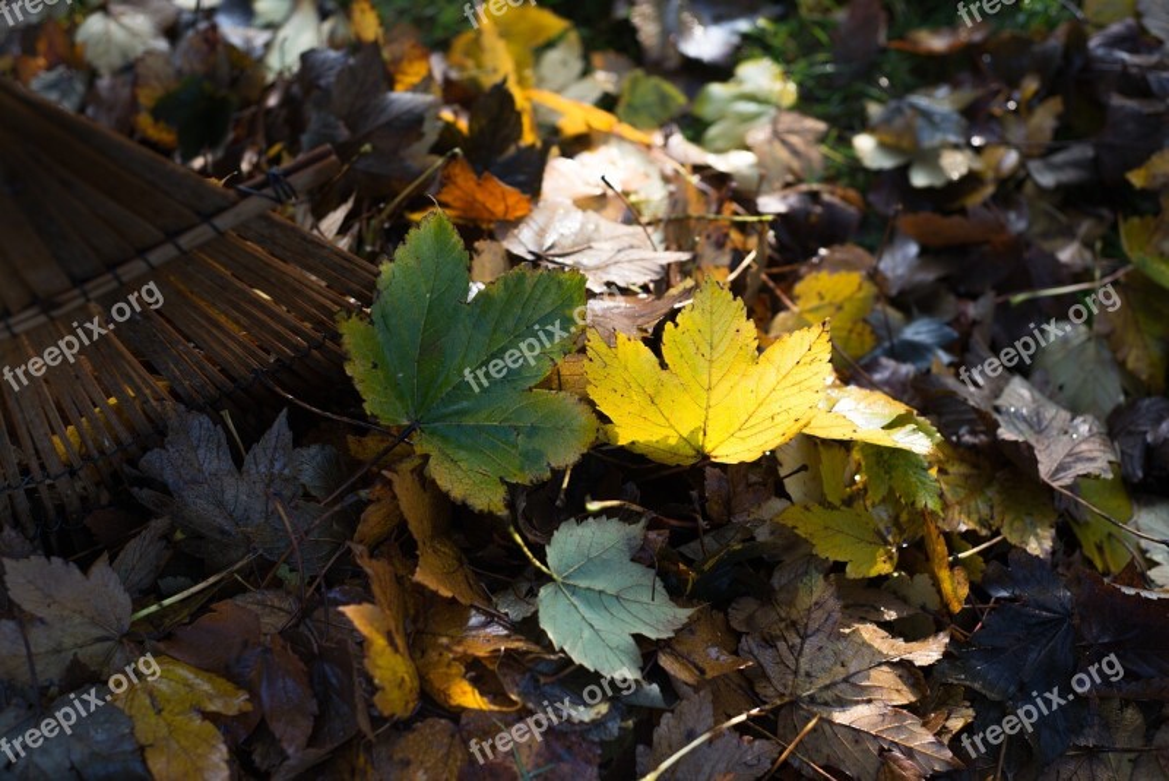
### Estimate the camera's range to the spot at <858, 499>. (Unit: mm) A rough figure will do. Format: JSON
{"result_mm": 774}

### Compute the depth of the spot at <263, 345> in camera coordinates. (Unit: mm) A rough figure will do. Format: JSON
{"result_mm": 721}

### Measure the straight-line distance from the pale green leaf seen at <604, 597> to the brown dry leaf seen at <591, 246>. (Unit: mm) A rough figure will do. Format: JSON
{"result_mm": 235}

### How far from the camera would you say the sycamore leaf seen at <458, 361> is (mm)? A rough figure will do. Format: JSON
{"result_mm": 707}

